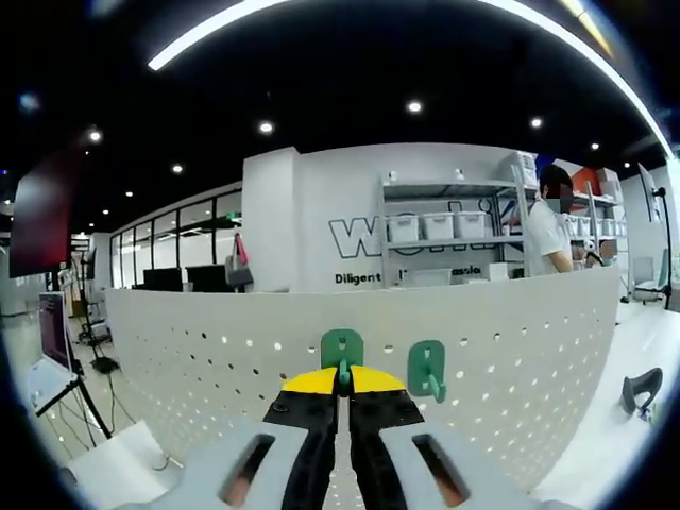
The surface at column 278, row 179 and the surface at column 213, row 369: which of them is farther from the lens?
=> surface at column 278, row 179
Give the pixel coordinates of any hook assembly. If it isn't there, say 'none'.
=> column 342, row 350
